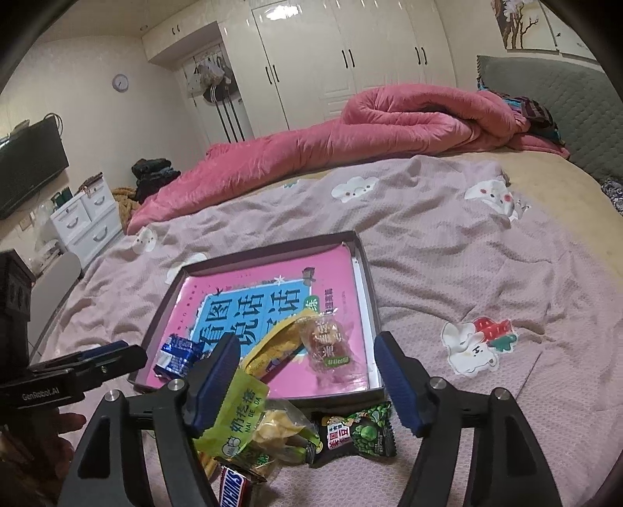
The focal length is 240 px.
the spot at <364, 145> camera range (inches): 24.8
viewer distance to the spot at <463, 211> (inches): 11.9
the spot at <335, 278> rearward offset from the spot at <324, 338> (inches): 3.9
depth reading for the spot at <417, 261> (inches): 10.6
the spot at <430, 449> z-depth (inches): 1.8
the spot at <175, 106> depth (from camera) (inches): 86.9
